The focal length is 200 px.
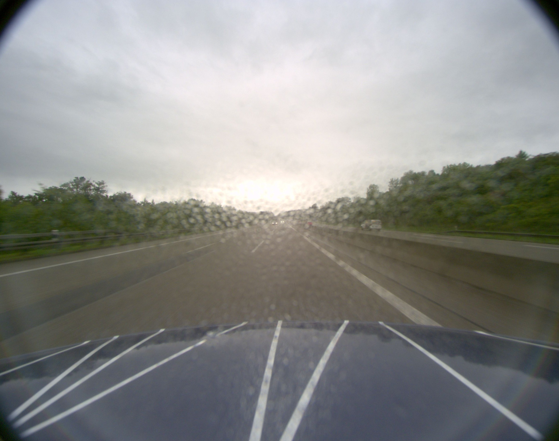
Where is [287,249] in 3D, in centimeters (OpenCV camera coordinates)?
(41, 151, 1103)

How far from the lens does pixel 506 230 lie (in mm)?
23126

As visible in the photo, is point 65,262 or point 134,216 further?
point 134,216

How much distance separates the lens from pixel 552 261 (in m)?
8.15

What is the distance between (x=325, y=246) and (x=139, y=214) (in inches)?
1042

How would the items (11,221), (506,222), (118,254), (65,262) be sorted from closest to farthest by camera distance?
1. (65,262)
2. (118,254)
3. (11,221)
4. (506,222)

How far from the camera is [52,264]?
348 inches

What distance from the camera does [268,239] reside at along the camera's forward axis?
704 inches

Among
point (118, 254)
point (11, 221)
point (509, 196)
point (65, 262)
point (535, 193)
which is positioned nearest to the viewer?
point (65, 262)

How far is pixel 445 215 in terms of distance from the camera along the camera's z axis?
3355 cm

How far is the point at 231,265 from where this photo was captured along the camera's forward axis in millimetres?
7680

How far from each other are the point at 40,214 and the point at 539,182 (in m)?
55.7

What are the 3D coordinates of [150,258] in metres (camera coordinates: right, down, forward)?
(-6.37, 1.76, 9.65)

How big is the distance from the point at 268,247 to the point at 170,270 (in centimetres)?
606

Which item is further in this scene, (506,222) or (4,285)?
(506,222)

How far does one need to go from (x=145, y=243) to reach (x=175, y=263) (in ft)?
37.3

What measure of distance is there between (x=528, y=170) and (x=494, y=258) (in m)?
37.2

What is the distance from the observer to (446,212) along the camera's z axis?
3366 cm

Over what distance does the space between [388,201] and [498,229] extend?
3876 cm

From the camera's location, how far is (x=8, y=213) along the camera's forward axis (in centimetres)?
1397

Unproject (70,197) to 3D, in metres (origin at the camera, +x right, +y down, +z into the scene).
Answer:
(-18.45, -2.18, 17.23)

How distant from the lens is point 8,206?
1472cm

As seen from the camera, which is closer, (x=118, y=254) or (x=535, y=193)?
(x=118, y=254)
